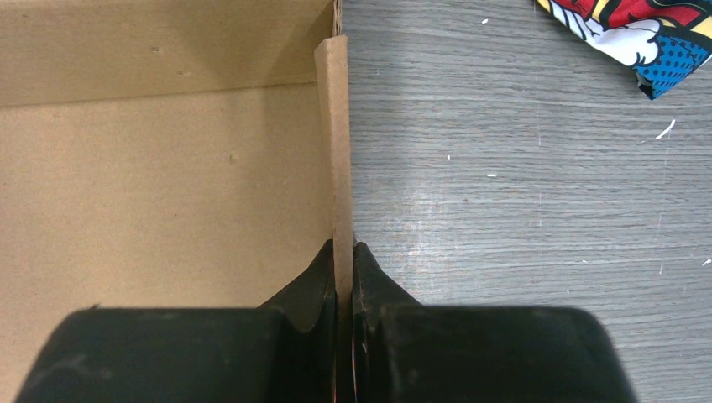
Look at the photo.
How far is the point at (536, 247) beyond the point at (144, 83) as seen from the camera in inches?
1.7
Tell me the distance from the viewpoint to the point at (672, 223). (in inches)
7.0
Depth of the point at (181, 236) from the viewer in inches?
5.6
